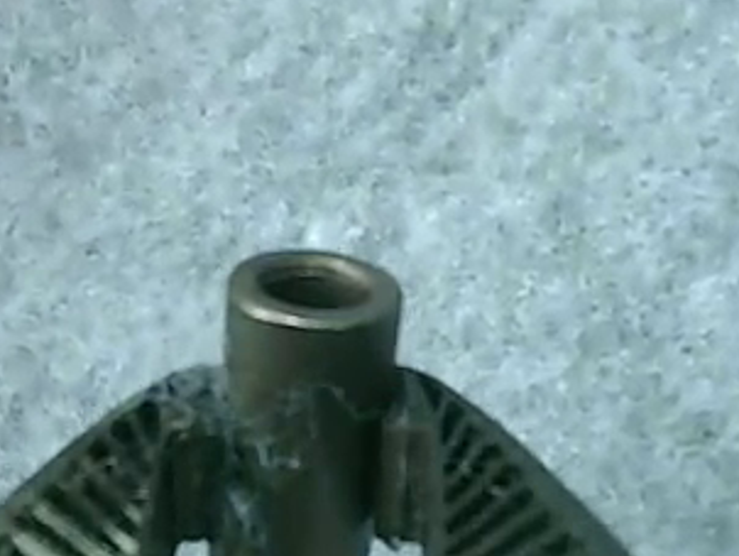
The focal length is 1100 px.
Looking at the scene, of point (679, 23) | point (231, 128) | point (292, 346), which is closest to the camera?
point (292, 346)

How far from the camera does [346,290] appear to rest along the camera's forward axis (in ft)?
0.385

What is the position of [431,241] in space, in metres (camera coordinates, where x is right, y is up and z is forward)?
(0.009, 0.005, 0.163)

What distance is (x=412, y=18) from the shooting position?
16.4 cm

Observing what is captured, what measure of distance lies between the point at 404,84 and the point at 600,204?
0.113 ft

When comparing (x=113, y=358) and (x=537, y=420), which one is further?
(x=113, y=358)

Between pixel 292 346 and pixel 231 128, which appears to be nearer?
pixel 292 346

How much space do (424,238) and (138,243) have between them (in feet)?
0.161

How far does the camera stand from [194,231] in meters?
0.177

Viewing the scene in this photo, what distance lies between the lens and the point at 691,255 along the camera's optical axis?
0.150m

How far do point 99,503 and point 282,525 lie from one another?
2.1 centimetres

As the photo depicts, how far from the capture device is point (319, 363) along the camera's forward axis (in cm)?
10.8

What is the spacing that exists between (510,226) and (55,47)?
0.085 m

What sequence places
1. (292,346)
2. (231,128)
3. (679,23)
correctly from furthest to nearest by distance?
(231,128), (679,23), (292,346)

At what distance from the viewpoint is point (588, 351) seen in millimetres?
155

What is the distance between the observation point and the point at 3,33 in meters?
0.189

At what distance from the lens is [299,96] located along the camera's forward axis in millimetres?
170

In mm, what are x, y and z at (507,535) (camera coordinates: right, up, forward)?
(12, -22, 99)

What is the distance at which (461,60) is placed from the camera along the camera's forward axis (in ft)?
0.528

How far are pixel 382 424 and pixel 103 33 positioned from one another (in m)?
0.098

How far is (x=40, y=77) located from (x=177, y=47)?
0.027m

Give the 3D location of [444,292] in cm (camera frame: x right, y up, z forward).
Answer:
(1.1, -0.2, 16.2)

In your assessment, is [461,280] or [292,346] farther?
[461,280]
